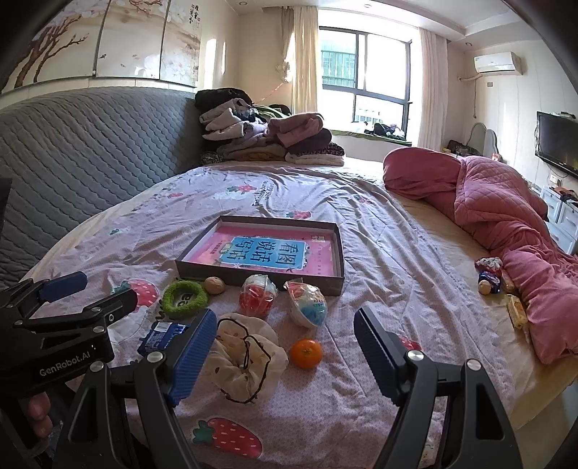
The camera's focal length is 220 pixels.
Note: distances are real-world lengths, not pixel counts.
- distance from the point at (434, 117) to the point at (344, 252): 304.0 cm
- the point at (114, 292) ↔ the point at (436, 245) distance: 76.1 cm
- the point at (173, 175) depth: 112.9 cm
